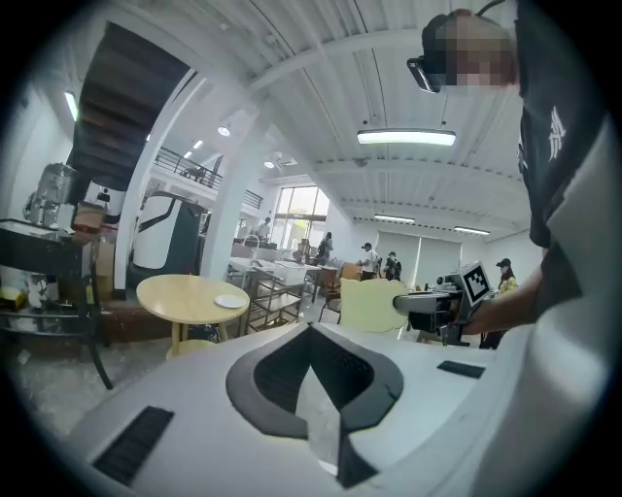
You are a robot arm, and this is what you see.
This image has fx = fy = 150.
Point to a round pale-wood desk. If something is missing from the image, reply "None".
column 180, row 291
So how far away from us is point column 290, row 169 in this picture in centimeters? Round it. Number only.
620
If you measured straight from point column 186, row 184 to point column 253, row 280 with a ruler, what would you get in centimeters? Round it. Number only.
629
